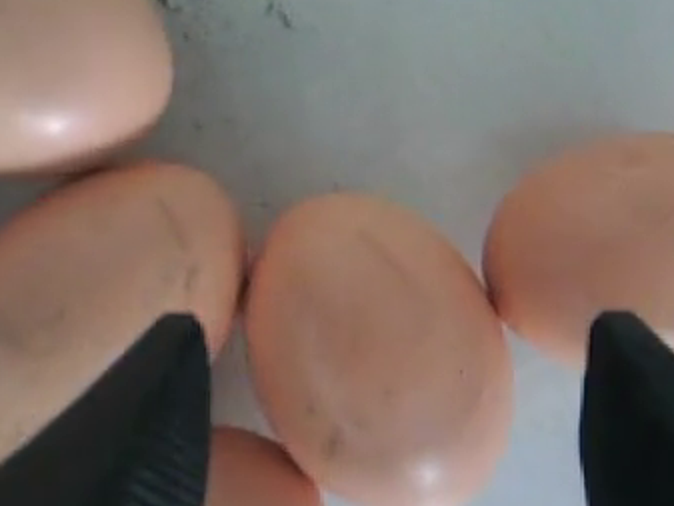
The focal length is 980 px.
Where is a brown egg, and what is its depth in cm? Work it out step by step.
Pixel: (373, 385)
Endpoints: (249, 356), (511, 356)
Size in the image = 511 − 249 = 262 px
True size ≈ 4.4 cm
Depth = focal length × true size / size in the image = 980 × 4.4 / 262 = 16.5 cm
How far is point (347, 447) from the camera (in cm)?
15.6
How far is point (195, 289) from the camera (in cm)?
16.1
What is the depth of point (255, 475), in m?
0.166
